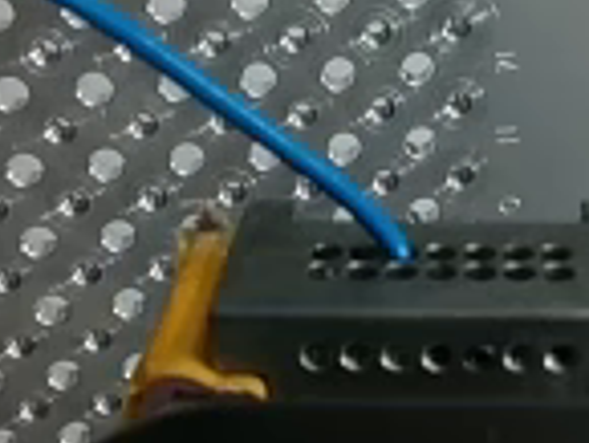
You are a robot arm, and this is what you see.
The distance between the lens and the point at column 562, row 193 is 329 millimeters.
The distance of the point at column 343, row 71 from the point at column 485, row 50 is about 37 millimeters.
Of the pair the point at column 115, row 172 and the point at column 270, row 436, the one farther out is the point at column 115, row 172.
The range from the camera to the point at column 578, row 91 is 316 millimeters.
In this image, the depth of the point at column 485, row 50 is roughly 312 millimeters.
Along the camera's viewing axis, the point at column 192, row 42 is 312 millimeters out.
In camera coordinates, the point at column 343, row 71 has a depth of 316 millimeters.
